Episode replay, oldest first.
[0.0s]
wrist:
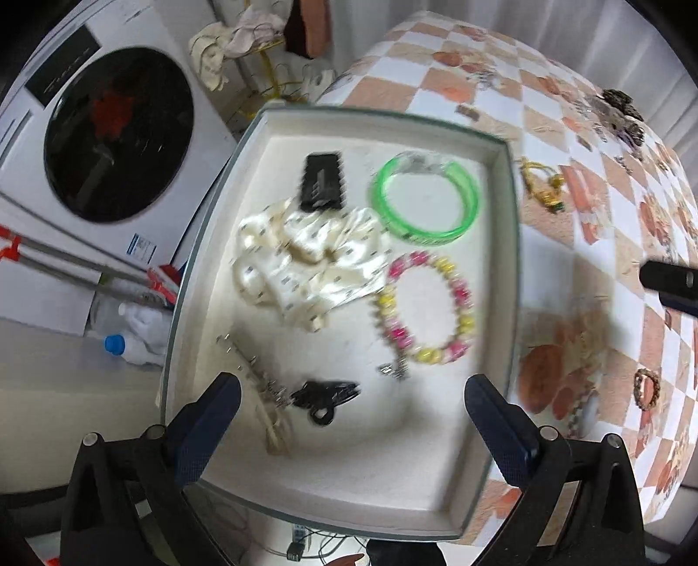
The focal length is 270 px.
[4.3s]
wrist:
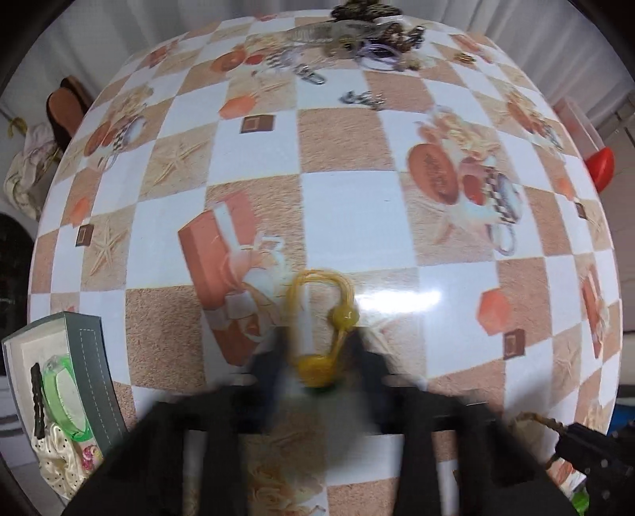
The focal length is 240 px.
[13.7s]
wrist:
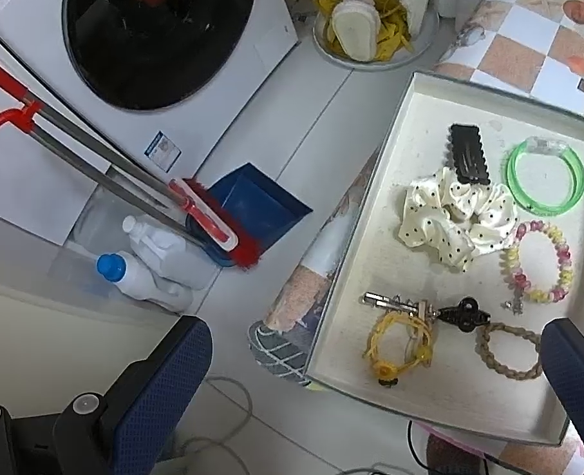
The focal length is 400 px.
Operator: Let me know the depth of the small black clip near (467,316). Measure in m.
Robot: 0.28
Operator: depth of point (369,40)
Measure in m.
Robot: 0.94
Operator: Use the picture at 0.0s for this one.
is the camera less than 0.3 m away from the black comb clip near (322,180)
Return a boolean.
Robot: True
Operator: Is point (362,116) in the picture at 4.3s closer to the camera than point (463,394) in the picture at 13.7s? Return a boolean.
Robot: True
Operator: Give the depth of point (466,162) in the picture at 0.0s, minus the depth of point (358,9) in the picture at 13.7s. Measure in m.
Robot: -0.63
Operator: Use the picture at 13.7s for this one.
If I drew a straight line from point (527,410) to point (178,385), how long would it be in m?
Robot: 0.29
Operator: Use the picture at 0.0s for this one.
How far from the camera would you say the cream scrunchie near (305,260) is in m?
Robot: 0.16
